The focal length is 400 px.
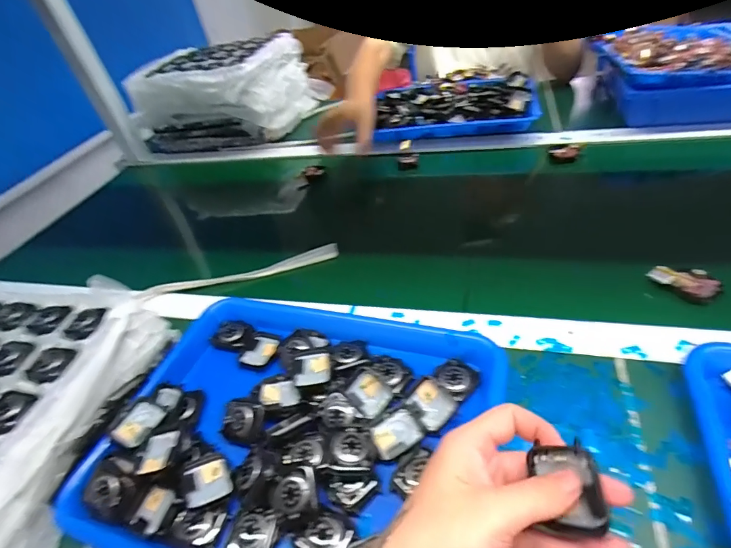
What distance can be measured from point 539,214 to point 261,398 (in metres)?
0.973

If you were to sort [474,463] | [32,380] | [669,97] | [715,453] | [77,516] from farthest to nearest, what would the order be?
[669,97] > [32,380] > [77,516] > [715,453] > [474,463]

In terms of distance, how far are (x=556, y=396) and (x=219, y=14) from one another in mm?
2097

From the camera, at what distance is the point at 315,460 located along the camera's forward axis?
0.321m

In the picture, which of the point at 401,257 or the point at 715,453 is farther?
the point at 401,257

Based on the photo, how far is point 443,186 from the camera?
1.055 metres

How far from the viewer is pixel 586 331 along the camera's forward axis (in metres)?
0.389

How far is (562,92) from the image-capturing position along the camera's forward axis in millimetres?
875

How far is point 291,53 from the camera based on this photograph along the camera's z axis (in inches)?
36.42

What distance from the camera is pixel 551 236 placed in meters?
1.144

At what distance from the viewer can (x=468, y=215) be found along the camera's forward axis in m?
1.086

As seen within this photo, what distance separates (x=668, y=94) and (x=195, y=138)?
2.815 feet

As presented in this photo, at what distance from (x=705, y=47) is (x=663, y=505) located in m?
0.764

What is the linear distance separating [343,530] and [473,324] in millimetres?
227

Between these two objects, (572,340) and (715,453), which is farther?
(572,340)

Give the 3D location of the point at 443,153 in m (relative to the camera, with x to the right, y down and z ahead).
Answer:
(0.140, -0.216, 0.720)

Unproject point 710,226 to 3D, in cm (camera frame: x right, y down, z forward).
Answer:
(111.0, -15.4, 129.3)

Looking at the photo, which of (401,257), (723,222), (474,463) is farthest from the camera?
(723,222)

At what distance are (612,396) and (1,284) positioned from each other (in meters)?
0.838

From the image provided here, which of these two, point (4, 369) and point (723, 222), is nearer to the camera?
point (4, 369)

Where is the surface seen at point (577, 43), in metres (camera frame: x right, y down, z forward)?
(0.412, -0.448, 0.781)

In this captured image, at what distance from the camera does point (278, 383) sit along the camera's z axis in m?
0.389

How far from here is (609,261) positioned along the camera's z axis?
1173 mm
